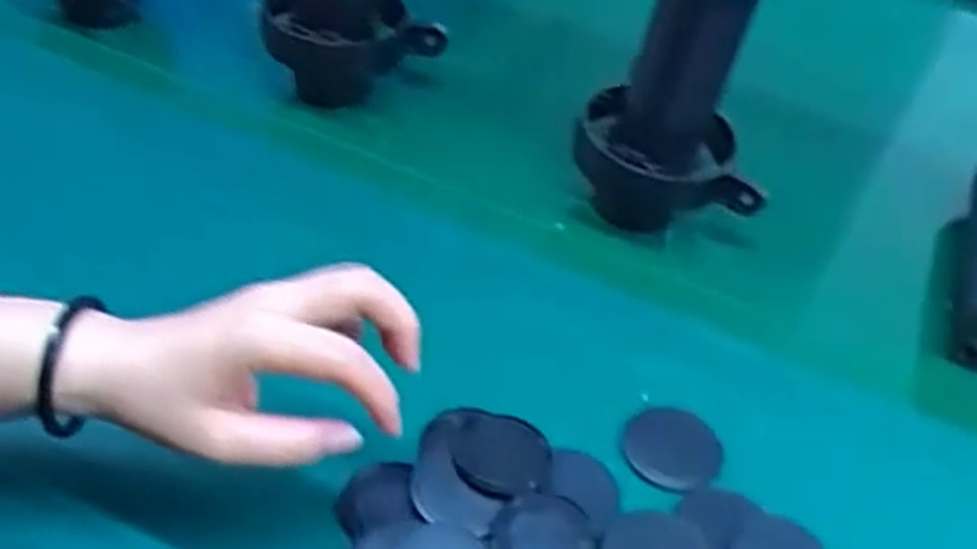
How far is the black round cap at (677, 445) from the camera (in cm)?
51.4
